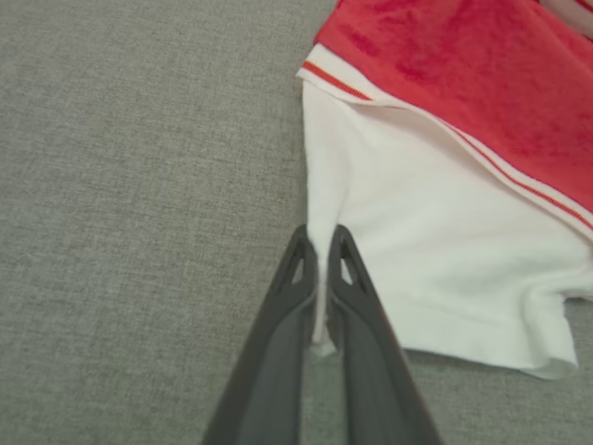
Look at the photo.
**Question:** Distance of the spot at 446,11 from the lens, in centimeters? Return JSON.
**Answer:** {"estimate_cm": 16.9}

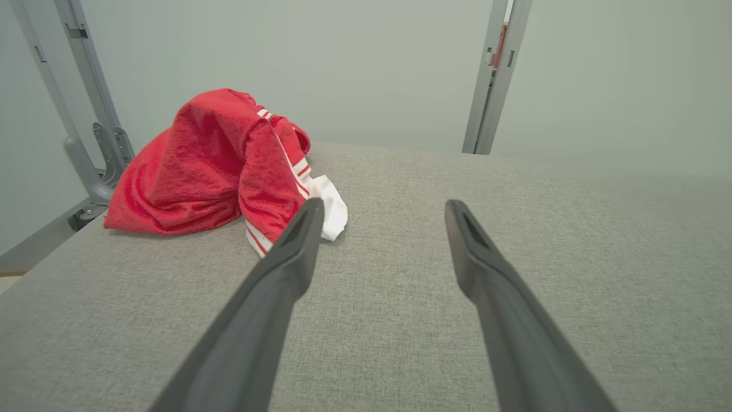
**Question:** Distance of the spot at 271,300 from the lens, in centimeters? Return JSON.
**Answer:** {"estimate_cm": 7.0}

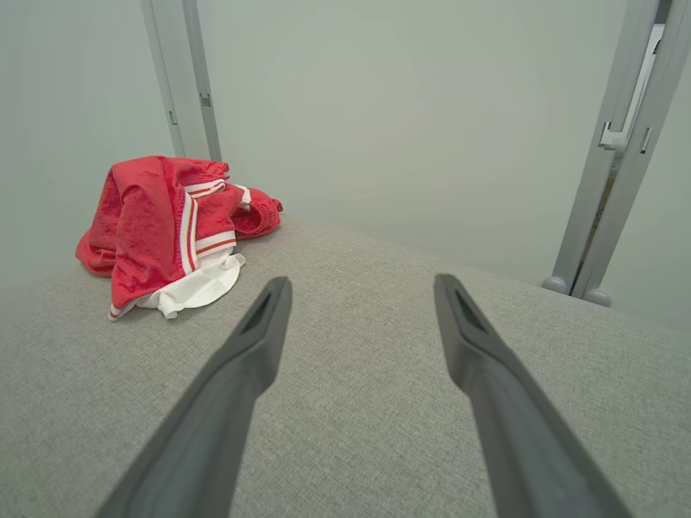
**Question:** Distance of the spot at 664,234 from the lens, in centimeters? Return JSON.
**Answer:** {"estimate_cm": 50.3}

